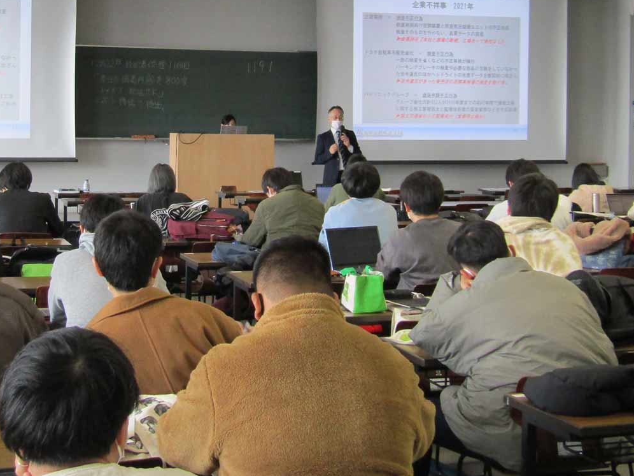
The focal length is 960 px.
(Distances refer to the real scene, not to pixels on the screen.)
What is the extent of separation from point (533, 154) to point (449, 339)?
30.7ft

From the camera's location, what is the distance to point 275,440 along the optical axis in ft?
6.17

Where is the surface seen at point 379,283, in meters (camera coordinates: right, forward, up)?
(0.26, 3.99, -0.19)

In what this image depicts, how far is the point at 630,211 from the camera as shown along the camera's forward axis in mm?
7501

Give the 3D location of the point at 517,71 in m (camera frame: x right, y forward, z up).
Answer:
(2.51, 11.94, 2.09)

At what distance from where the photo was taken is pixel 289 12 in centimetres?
1146

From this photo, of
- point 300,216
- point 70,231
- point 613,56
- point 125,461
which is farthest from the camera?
point 613,56

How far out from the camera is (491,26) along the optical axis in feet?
38.7

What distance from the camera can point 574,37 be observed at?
1246 cm

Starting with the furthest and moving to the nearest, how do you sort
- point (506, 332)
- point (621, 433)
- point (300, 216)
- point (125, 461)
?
point (300, 216)
point (506, 332)
point (621, 433)
point (125, 461)

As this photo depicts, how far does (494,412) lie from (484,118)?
30.1 ft

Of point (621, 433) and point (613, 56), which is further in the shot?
point (613, 56)

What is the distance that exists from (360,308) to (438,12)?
8.30 m

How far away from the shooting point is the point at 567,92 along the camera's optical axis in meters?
12.2

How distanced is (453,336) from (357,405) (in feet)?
4.46

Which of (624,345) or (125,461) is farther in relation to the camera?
(624,345)

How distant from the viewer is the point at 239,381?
190 centimetres

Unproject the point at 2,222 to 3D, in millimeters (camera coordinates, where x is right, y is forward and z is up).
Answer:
(-2225, 6866, 108)

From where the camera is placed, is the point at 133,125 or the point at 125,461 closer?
the point at 125,461

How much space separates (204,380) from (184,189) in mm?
7950

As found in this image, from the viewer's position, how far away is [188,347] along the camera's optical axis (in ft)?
8.55

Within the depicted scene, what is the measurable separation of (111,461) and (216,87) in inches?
401

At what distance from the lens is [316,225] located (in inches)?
244
